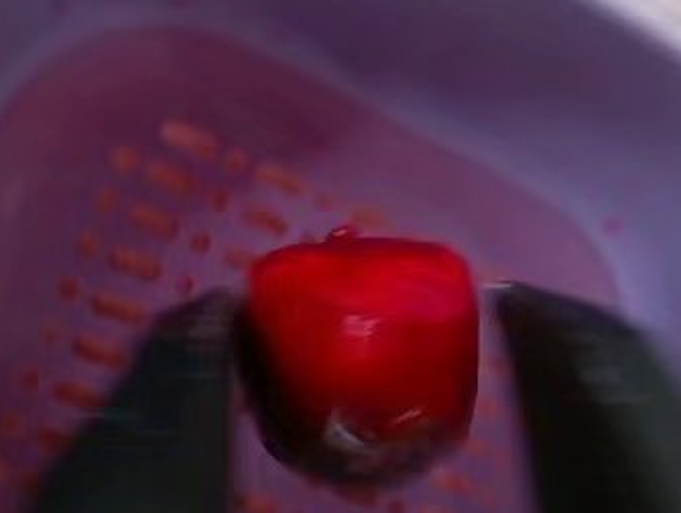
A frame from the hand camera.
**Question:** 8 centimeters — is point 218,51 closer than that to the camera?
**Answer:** nope

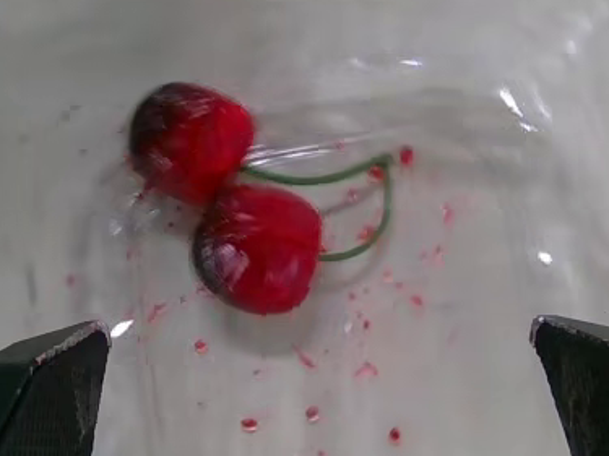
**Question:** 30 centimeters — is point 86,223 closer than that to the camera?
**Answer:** yep

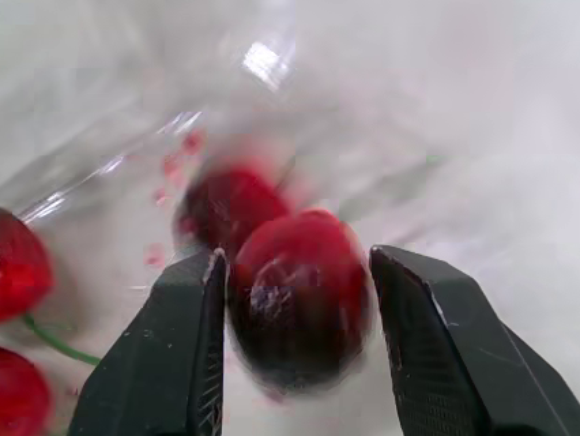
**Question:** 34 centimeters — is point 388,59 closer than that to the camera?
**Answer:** yep

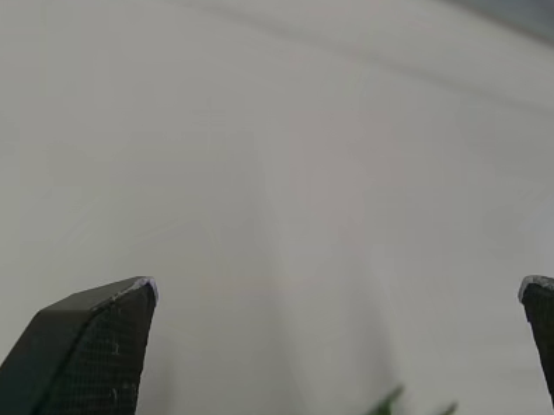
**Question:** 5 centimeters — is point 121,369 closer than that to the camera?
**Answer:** nope

